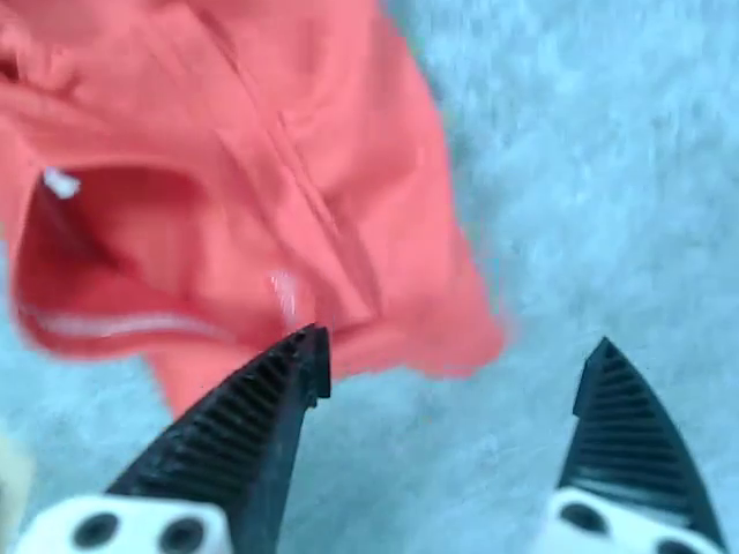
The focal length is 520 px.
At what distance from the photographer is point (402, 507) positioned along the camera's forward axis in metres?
0.243

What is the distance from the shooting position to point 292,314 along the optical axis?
19.0 cm

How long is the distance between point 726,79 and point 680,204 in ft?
0.137

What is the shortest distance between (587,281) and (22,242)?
18.9cm

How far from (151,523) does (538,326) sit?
163 mm

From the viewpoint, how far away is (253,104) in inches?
6.56

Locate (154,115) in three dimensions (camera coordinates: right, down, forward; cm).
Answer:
(-6.6, -4.9, 16.7)

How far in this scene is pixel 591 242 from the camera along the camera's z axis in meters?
0.188

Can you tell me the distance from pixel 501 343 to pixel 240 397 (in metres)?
0.128

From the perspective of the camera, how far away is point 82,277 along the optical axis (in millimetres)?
175

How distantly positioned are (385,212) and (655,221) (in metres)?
0.095

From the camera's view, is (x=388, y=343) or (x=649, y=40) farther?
(x=388, y=343)

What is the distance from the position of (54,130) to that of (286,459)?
122mm

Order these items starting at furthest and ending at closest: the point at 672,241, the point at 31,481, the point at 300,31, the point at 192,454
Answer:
the point at 31,481 > the point at 672,241 > the point at 300,31 > the point at 192,454

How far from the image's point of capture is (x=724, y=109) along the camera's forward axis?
0.554 feet

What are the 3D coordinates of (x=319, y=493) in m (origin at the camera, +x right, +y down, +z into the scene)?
(-0.019, 0.101, 0.238)

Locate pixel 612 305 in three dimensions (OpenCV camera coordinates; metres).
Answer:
(0.094, 0.013, 0.199)

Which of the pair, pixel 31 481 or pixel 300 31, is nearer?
pixel 300 31

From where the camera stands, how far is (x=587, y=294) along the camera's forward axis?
197mm

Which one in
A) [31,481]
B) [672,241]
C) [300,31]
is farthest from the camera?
[31,481]

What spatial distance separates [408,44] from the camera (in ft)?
0.524

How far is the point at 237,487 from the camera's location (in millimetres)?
83
